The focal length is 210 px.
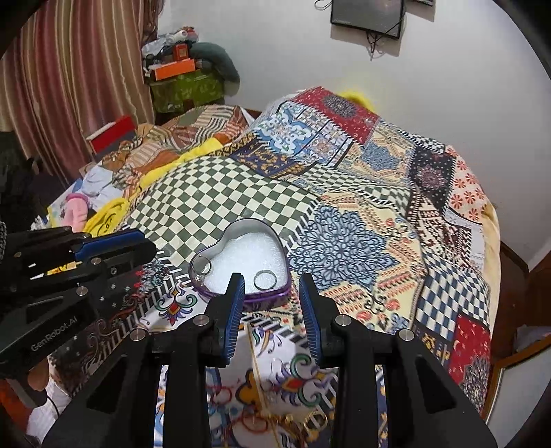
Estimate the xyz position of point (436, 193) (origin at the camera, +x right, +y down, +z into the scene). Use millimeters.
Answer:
(433, -89, 417)

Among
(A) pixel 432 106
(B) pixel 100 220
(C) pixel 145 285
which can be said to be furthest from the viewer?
(A) pixel 432 106

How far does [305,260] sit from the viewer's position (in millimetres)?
243

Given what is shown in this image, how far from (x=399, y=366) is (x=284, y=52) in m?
1.56

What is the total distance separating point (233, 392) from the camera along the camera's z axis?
0.419 ft

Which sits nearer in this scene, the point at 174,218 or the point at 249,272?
the point at 249,272

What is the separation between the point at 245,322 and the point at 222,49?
1663 mm

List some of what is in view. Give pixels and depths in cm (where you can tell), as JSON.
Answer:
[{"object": "heart-shaped tin", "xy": [240, 257], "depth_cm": 22.0}, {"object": "stone", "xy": [198, 278], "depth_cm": 19.6}, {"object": "thin gold strand", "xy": [256, 365]}, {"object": "patchwork bedspread", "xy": [362, 214], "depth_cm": 28.6}, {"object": "plain band", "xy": [265, 279]}]

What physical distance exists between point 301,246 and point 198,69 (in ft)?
5.00

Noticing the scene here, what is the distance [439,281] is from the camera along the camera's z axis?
0.20 meters

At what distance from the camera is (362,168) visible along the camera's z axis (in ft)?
1.51

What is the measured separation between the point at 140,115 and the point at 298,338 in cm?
188.9

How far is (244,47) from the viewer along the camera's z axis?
111.9 cm

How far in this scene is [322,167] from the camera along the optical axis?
419 mm

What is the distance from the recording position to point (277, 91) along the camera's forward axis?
4.242 ft

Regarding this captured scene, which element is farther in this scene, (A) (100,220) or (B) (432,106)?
(B) (432,106)

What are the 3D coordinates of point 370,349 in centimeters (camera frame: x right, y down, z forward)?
(3.5, 4.2, 5.9)

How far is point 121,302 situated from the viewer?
0.18 m
